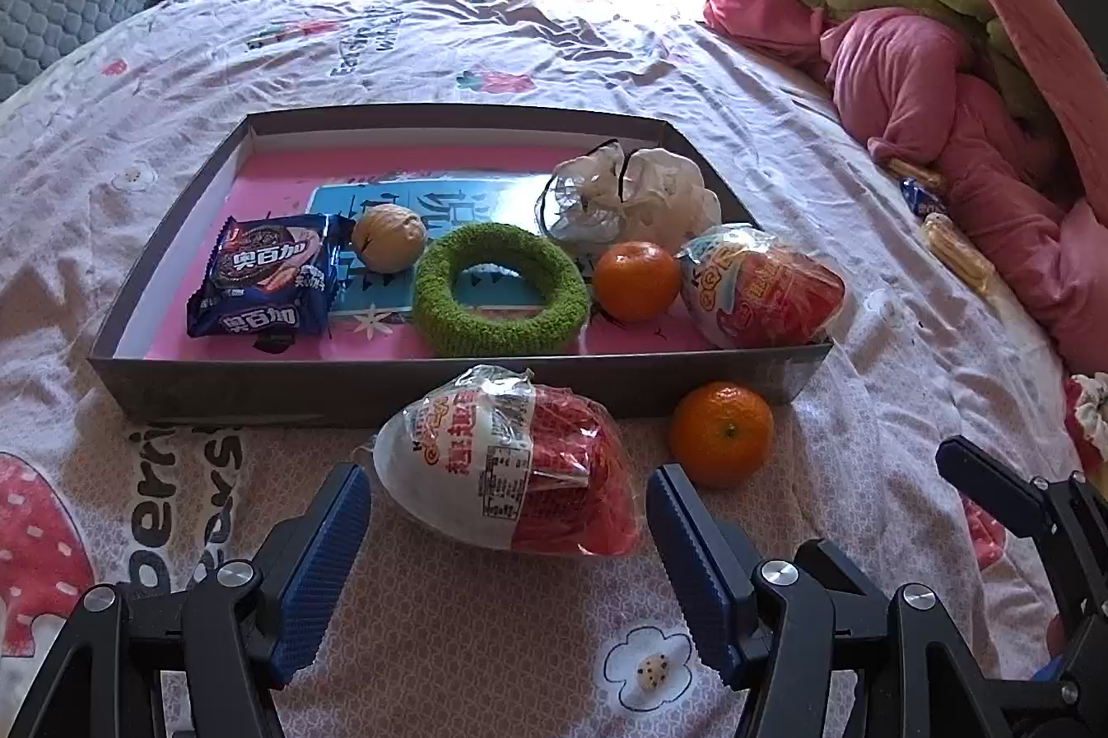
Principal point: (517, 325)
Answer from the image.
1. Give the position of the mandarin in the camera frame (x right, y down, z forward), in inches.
(2.1, -1.0, 8.2)
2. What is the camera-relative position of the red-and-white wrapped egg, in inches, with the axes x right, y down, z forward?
(3.9, -0.8, 7.1)
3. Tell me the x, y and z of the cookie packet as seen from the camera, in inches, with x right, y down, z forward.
(-4.0, -0.9, 7.5)
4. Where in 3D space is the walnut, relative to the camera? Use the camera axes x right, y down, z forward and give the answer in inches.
(-2.1, -1.7, 8.5)
